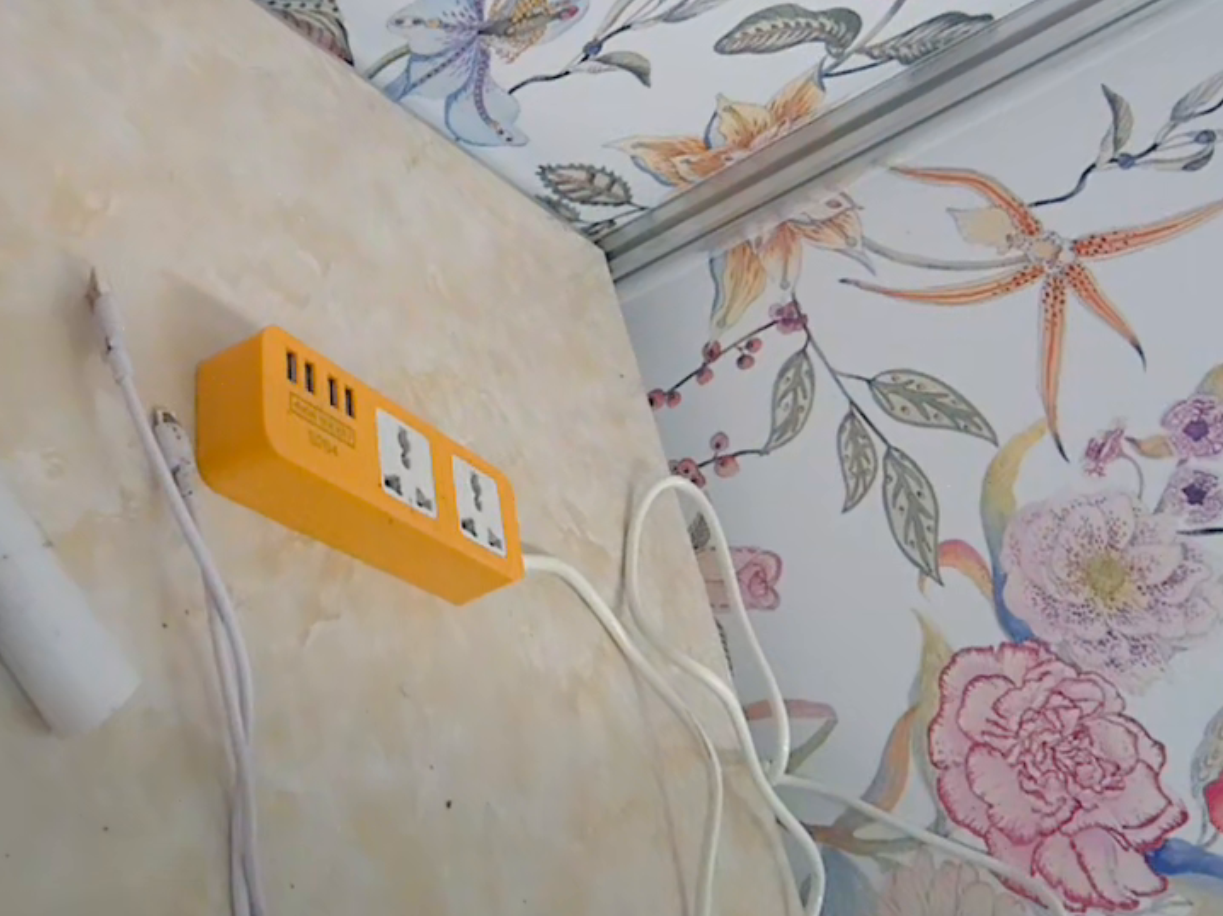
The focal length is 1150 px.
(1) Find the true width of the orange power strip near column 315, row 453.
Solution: 5.8 cm
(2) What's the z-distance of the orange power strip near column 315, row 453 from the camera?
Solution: 38.8 cm
